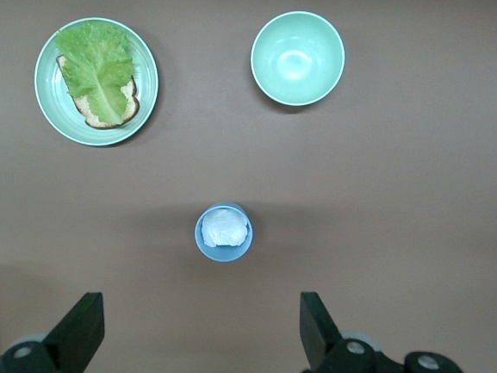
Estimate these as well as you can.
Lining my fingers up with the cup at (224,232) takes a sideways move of 1.0cm right.
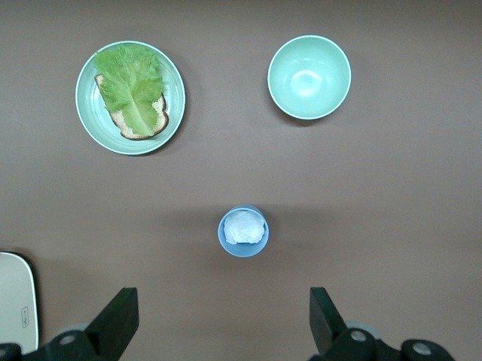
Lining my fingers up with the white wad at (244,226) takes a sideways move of 1.1cm right.
